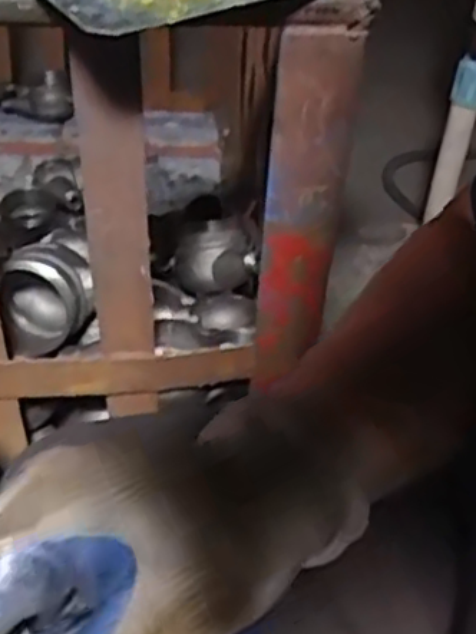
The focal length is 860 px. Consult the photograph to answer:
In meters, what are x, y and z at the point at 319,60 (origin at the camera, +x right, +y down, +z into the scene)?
(0.046, -0.145, 0.476)

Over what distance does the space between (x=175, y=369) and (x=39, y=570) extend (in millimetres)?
434

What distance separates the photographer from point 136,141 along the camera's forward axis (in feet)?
1.693

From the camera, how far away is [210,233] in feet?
3.104

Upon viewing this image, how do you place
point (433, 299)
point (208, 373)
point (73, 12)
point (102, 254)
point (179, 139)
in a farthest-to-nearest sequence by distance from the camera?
point (179, 139) > point (208, 373) > point (102, 254) > point (73, 12) > point (433, 299)

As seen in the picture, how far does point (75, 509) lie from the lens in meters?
0.227

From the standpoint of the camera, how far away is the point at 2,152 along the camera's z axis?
143.8 centimetres

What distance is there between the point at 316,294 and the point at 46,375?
208 millimetres

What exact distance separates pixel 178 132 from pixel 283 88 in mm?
1116

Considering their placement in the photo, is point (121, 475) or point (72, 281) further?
point (72, 281)

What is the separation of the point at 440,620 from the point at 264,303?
0.255 m

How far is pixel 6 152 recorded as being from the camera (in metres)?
1.438

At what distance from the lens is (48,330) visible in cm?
73.1

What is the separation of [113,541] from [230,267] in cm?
72.9

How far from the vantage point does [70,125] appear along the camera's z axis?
4.973 ft

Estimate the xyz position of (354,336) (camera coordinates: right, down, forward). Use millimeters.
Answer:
(48, 8, 358)

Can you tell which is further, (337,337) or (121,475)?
(337,337)

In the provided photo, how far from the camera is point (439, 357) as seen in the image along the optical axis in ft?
1.114

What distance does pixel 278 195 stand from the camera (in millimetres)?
550

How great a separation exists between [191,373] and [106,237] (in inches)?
5.85

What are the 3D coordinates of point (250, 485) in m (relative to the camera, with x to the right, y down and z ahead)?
(0.003, 0.047, 0.250)

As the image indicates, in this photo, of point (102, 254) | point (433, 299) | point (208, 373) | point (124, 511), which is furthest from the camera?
point (208, 373)

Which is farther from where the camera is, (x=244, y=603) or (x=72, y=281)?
(x=72, y=281)
